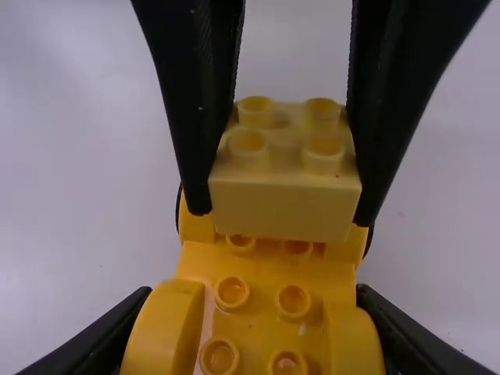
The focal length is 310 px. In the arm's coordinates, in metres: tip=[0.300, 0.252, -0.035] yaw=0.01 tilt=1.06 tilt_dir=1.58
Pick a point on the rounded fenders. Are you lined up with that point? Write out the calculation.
Rounded fenders: pixel (168, 331)
Going straight down, the gripper lands at: (253, 303)
Gap right in the image ≈ -0.019 m
Gap up in the image ≈ -0.012 m
Image right, in the arm's axes = (cos(yaw), sin(yaw)) = (cos(0.01), sin(0.01)) = (1.000, 0.010)
Image up, in the arm's axes = (-sin(yaw), cos(yaw)) = (-0.010, 1.000)
Move = gap right * image right + gap up * image up = -0.019 * (1.000, 0.010) + (-0.012) * (-0.010, 1.000) = (-0.019, -0.012) m
New position = tip + move = (0.300, 0.252) + (-0.019, -0.012) = (0.281, 0.240) m
Distance to move = sqrt((-0.019)^2 + (-0.012)^2) = 0.022 m
Lined up (within 0.02 m)? 0.022 >= 0.02, so no
